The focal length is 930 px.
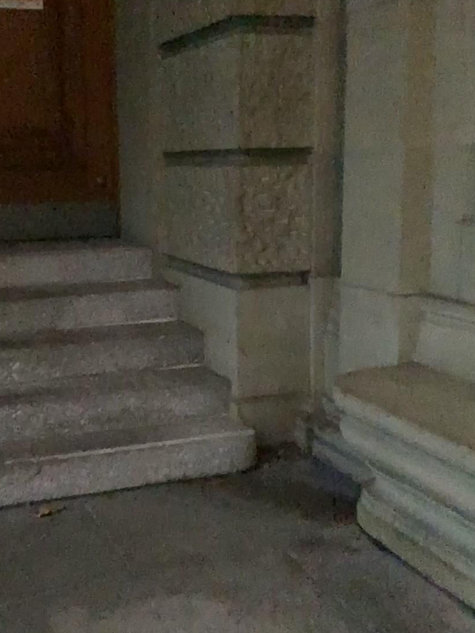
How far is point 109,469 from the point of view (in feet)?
11.5

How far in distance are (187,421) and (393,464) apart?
114cm

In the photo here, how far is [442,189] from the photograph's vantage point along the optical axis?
130 inches

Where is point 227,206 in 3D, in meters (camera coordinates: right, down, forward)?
(-0.04, -0.46, 3.89)

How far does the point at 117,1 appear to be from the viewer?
16.1 feet

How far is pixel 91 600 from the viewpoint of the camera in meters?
2.60

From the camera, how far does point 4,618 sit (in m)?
2.50

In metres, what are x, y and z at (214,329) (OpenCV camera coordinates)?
(-0.10, 0.06, 4.12)

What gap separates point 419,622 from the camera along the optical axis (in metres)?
2.49

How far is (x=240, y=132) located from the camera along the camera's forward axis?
12.4ft

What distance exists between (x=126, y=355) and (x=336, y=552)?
151 cm

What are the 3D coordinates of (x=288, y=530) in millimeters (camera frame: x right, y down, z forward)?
(170, 718, 3126)

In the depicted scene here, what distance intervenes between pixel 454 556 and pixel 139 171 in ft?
9.67

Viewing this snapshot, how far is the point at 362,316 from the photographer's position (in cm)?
360

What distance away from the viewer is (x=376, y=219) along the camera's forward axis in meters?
3.45
